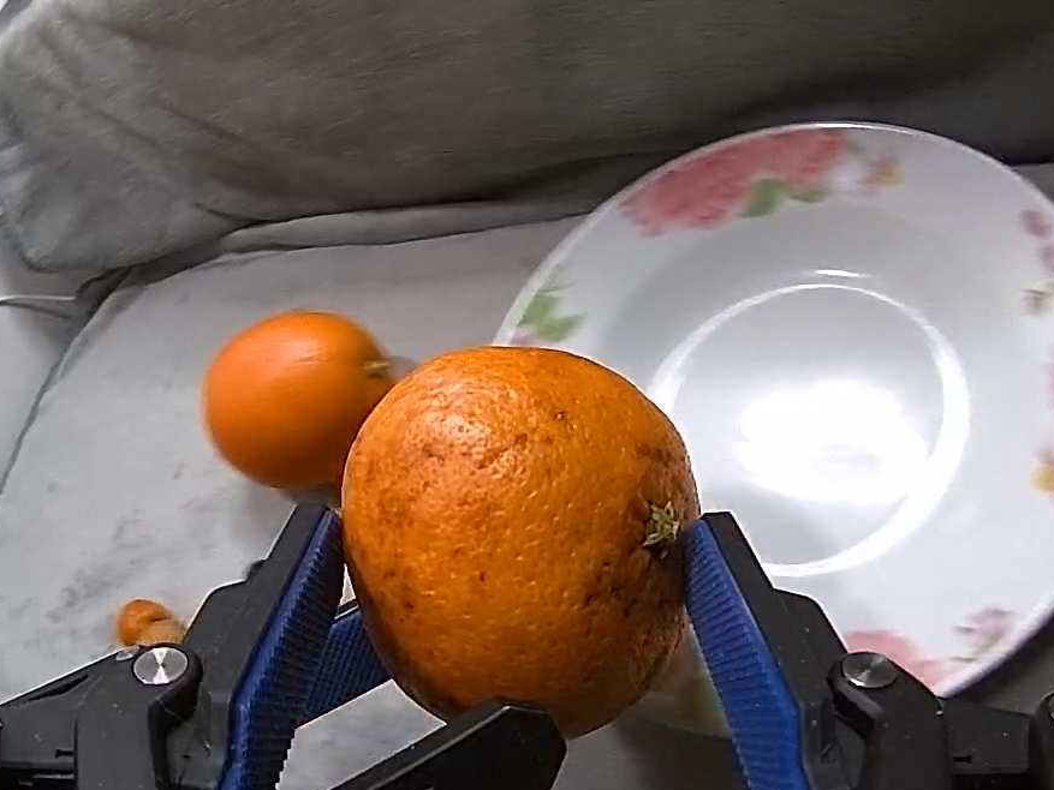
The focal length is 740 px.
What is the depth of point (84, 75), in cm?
31.7
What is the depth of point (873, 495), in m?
0.17
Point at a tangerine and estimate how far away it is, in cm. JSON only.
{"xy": [517, 496], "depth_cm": 10.2}
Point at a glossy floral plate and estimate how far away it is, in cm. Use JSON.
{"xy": [885, 349], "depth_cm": 18.9}
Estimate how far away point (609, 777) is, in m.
0.16
